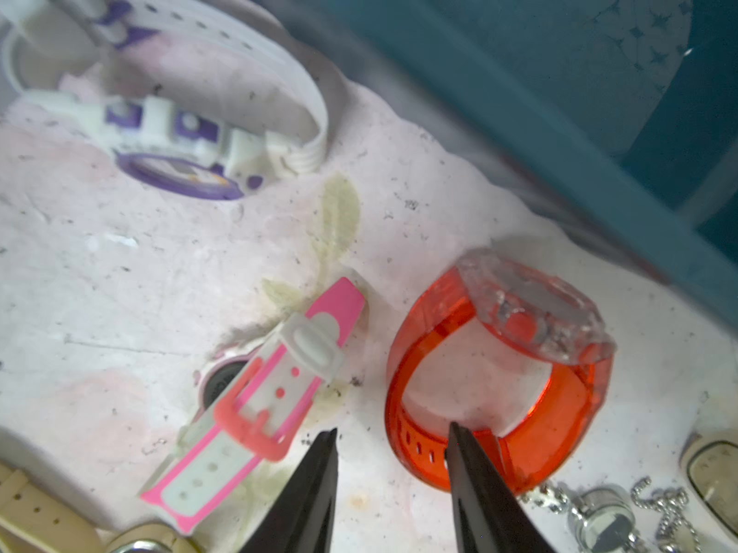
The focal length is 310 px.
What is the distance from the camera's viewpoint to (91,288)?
0.10 metres

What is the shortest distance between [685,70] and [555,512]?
158mm

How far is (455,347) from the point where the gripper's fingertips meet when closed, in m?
0.04

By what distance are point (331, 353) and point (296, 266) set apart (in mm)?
32

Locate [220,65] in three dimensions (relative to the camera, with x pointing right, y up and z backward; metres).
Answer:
(-0.041, 0.055, -0.088)

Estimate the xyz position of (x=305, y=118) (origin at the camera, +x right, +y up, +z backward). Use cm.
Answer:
(-1.8, 4.3, -9.2)

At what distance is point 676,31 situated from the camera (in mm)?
84

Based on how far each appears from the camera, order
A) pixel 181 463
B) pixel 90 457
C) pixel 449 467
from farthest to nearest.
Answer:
pixel 90 457 → pixel 449 467 → pixel 181 463

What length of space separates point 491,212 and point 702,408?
0.12 m

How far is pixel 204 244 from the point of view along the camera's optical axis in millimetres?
100

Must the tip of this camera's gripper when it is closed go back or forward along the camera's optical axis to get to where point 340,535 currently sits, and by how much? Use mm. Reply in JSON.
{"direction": "forward", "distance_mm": 33}

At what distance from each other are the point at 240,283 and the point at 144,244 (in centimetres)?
3.0

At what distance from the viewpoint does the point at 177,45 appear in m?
0.09

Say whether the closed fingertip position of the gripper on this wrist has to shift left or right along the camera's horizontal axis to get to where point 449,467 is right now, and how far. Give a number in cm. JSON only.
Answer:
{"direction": "right", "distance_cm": 1.8}

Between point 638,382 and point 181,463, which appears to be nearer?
point 181,463

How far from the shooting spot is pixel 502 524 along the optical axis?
0.197 feet

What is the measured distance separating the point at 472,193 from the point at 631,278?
0.07 m

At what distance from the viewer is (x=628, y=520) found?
0.12 meters

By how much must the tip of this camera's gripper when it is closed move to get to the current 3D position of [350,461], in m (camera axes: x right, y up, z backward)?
(-0.014, -0.017, -0.025)

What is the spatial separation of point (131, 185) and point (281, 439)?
0.08 m

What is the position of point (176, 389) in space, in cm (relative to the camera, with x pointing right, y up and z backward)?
(-6.5, -3.6, -11.1)

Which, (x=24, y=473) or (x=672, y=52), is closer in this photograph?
(x=672, y=52)

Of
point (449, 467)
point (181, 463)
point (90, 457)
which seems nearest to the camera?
point (181, 463)

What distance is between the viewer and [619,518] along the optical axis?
0.12m

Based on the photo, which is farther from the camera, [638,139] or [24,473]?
[24,473]

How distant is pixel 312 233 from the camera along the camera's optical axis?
0.10 m

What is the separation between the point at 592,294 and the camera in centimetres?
10.7
